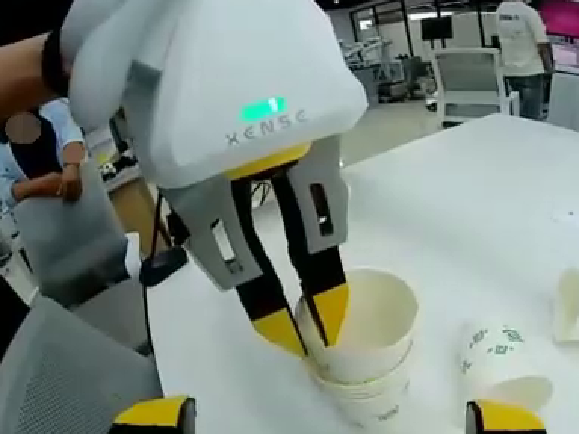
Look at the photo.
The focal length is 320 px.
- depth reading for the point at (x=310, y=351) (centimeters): 17
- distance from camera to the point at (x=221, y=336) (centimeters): 36
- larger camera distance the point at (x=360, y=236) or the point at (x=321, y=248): point at (x=360, y=236)
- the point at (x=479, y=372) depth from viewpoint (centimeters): 17
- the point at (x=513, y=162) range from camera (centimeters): 56
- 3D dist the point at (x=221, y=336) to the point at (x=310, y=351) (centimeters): 21
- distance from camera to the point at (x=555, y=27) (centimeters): 152
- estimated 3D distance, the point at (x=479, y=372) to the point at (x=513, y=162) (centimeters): 58
